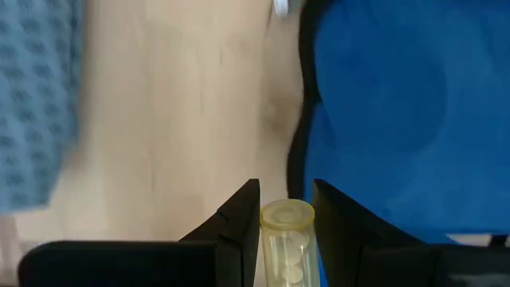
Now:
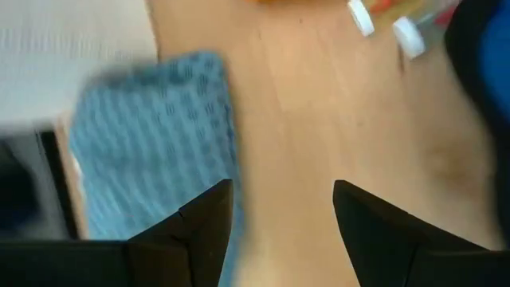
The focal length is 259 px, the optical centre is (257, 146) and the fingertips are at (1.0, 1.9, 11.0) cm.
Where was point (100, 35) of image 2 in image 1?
out of view
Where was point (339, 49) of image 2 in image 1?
out of view
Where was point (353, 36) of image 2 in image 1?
out of view
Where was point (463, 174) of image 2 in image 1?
[281, 124]
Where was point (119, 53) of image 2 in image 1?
out of view
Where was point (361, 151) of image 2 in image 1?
[216, 85]
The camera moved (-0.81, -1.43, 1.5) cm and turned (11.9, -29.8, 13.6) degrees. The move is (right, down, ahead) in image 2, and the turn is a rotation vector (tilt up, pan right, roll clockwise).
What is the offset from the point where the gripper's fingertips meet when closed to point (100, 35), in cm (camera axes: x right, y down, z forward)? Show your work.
Same point in image 1: out of view, so can't triangulate
Depth ≈ 24.5 cm
Right of the camera ≈ -15.1 cm
Down from the camera ≈ -10.7 cm
From the fingertips = (right, down, depth) − fingertips = (-15.1, -10.7, 24.5) − (1.0, 1.9, 11.0) = (-16.1, -12.6, 13.5) cm
Would the fingertips close on that exact spot? no
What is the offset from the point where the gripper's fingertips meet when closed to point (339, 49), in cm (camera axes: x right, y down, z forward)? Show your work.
Same point in image 1: out of view, so can't triangulate
Depth ≈ 20.4 cm
Right of the camera ≈ 6.5 cm
Down from the camera ≈ -7.8 cm
From the fingertips = (right, down, depth) − fingertips = (6.5, -7.8, 20.4) − (1.0, 1.9, 11.0) = (5.5, -9.7, 9.4) cm
Would the fingertips close on that exact spot? no
